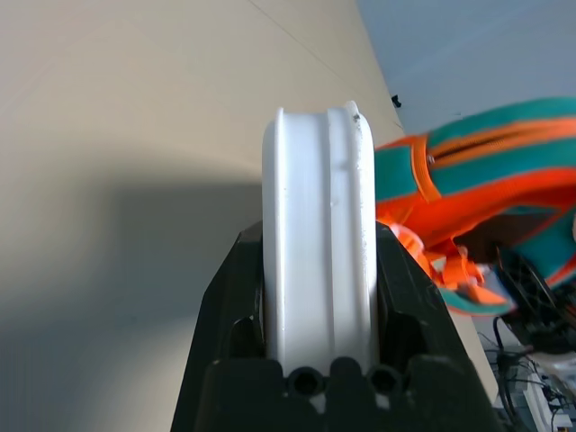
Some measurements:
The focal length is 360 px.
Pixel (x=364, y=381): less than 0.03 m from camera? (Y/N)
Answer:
N
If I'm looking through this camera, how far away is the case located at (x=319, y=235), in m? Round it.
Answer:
0.09 m
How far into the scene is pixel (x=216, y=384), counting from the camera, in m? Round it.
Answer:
0.06 m
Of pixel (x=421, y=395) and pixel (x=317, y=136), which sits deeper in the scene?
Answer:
pixel (x=317, y=136)
